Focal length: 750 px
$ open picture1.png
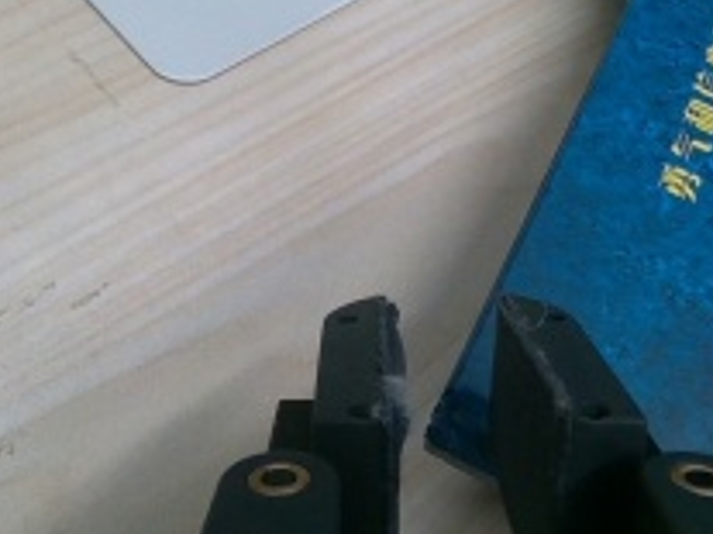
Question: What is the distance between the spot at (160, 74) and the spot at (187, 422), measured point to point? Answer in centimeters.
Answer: Around 8.5 cm, point to point.

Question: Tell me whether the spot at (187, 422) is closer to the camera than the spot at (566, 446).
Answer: no

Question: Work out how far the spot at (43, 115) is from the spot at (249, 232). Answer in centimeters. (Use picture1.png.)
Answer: Straight line: 5.4 cm.

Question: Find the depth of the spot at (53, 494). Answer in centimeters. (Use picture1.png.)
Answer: Close to 13.4 cm.

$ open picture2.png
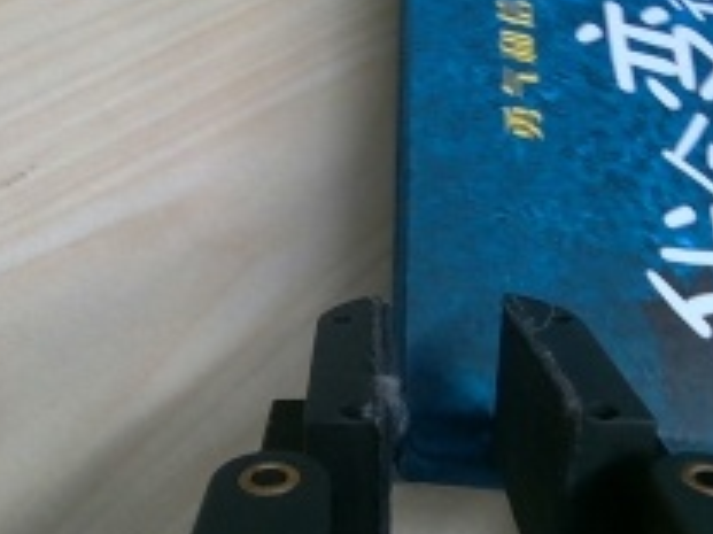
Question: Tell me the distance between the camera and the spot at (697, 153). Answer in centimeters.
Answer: The spot at (697, 153) sits about 17.2 cm away.

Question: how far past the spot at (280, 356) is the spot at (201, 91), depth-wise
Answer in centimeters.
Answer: The gap is 2.4 cm.

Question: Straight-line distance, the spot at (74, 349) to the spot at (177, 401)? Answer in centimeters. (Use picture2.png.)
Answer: About 2.2 cm, straight-line.

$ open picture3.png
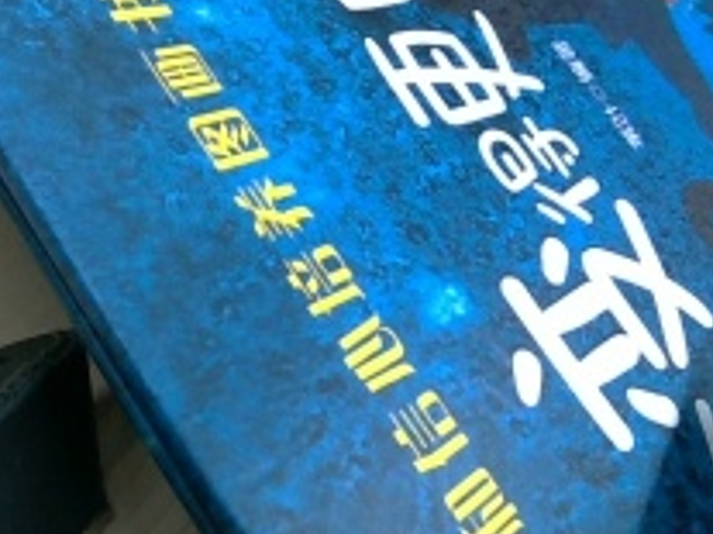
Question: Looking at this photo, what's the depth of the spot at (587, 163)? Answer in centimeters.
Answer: Around 10.2 cm.

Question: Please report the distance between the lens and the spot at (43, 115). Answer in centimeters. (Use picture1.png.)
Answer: The camera is 17.1 cm from the spot at (43, 115).

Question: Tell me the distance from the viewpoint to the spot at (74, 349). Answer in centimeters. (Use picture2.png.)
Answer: Roughly 14.1 cm from the viewpoint.

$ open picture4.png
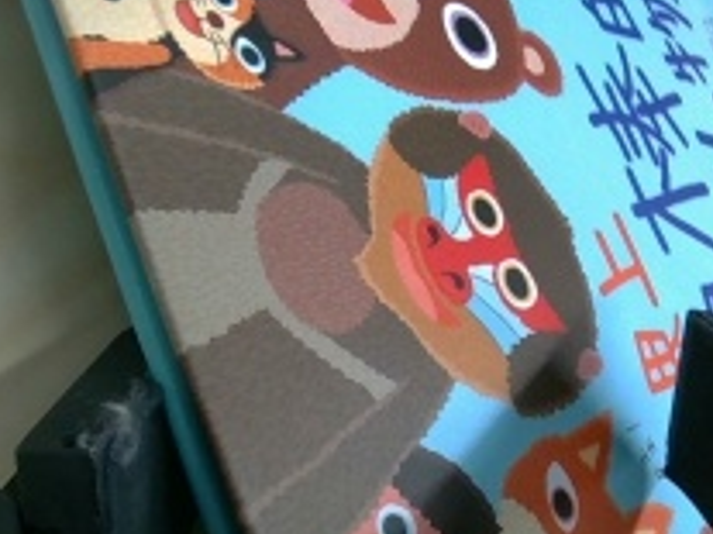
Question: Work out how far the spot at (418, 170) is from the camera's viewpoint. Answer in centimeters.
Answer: That's 10.2 cm.

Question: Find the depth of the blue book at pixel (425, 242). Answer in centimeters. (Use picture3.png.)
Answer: It's roughly 8.0 cm from the lens.

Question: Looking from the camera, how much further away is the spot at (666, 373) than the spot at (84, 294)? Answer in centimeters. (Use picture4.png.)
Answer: Close to 2.5 cm.

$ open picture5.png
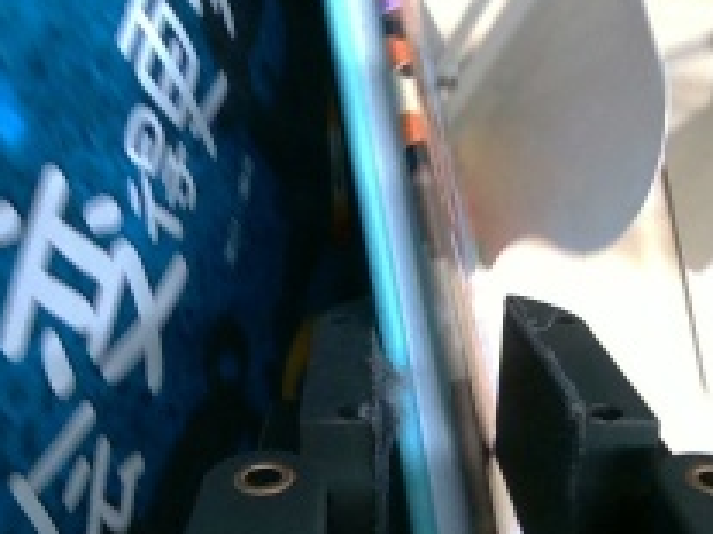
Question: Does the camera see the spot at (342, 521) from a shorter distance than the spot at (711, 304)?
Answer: yes

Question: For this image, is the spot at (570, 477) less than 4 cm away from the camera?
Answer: no

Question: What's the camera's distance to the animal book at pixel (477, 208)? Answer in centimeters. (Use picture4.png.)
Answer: Approximately 10.9 cm.

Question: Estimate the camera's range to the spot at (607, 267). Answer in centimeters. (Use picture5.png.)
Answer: The camera is 37.6 cm from the spot at (607, 267).

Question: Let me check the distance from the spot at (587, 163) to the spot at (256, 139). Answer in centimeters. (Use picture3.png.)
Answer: 4.8 cm or so.

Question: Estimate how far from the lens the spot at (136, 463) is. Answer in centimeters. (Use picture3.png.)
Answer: Close to 9.9 cm.

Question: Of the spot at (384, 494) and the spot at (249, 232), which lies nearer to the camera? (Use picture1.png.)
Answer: That's the spot at (384, 494).

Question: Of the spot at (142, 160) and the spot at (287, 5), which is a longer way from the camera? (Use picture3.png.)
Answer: Looks like the spot at (287, 5).

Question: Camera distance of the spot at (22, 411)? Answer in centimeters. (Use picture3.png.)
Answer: Somewhere near 6.9 cm.

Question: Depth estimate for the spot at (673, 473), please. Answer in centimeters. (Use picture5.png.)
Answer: About 7.1 cm.

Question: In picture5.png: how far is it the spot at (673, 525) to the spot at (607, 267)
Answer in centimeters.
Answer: Approximately 32.7 cm.

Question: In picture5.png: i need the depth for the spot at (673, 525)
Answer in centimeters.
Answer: Roughly 6.5 cm.

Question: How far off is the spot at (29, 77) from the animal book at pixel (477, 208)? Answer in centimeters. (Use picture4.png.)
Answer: About 6.7 cm apart.

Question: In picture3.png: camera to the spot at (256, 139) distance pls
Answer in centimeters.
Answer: I'd estimate 7.7 cm.

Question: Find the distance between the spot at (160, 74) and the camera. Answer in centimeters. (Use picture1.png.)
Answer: Roughly 18.1 cm.

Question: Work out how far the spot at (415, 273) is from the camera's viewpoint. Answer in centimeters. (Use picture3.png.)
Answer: I'd say 7.7 cm.

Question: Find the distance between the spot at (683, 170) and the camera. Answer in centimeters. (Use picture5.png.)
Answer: Roughly 36.1 cm from the viewpoint.

